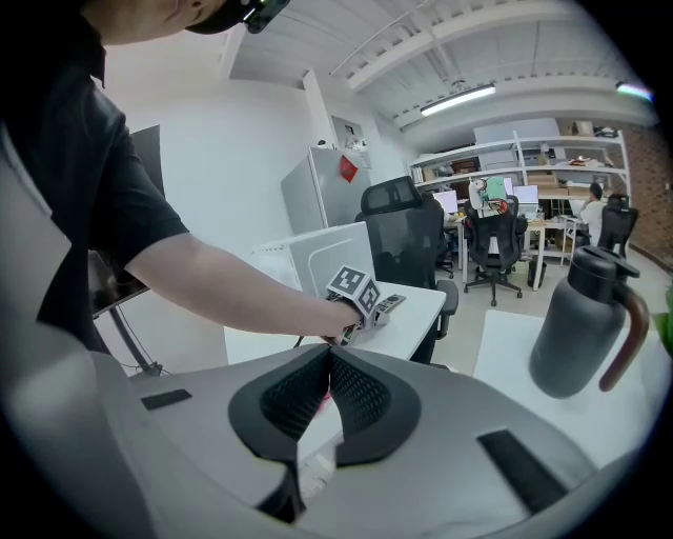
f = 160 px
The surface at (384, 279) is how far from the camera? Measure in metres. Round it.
Approximately 0.99 metres.
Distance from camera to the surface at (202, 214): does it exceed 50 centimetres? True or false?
True.
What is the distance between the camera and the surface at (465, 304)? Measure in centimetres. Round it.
Approximately 137 centimetres.
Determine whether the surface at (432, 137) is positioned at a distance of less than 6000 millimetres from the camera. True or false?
True.
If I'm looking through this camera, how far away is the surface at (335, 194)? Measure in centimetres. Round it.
Approximately 95 centimetres.
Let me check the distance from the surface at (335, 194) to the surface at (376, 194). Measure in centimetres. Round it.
Approximately 26 centimetres.
